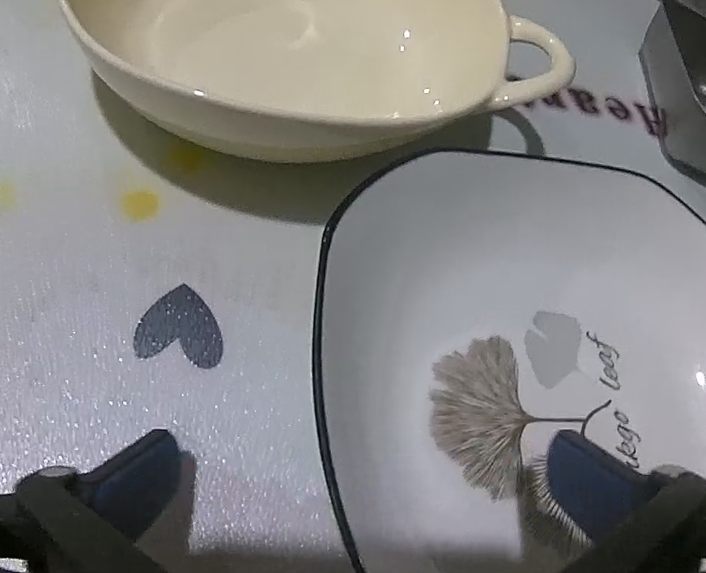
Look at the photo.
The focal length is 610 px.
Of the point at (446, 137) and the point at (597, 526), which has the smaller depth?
the point at (597, 526)

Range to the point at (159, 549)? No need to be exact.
around 16cm

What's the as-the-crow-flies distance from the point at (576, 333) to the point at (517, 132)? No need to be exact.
around 11cm

